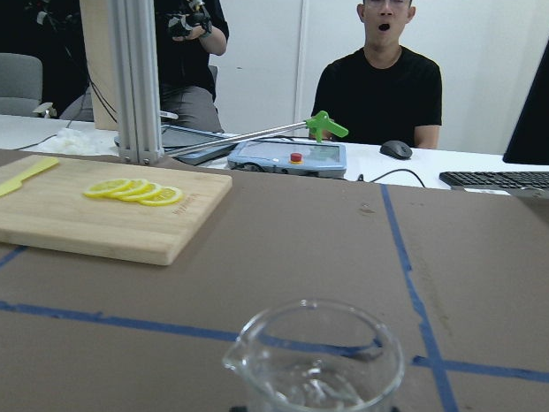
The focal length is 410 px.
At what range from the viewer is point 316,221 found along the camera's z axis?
52.2cm

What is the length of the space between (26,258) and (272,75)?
7.361 feet

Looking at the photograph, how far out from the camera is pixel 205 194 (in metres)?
0.540

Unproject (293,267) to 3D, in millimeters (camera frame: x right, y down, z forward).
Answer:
(19, 63, 416)

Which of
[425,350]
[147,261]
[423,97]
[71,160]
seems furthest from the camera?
[423,97]

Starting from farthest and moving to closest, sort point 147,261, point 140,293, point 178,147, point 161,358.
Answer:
point 178,147
point 147,261
point 140,293
point 161,358

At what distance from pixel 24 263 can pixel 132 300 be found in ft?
0.432

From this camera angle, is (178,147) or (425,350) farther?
(178,147)

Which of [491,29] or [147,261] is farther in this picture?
[491,29]

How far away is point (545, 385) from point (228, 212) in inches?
14.60

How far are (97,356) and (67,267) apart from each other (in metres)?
0.136

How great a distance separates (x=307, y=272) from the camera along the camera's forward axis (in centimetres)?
40.9

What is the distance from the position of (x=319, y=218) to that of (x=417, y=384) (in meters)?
0.272

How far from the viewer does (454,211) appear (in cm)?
57.4

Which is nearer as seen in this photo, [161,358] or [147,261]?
[161,358]

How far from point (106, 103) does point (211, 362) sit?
3.970 feet

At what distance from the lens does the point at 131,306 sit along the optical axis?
346 millimetres

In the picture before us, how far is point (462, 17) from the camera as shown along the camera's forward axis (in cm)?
225.2

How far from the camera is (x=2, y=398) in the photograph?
256mm

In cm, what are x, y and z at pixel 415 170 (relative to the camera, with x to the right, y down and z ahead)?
(38.1, -9.6, 109.7)

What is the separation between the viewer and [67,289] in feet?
1.195

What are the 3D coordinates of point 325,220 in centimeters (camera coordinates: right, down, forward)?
(6.6, 1.9, 52.7)

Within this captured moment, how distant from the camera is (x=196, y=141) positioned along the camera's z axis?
1.128 metres
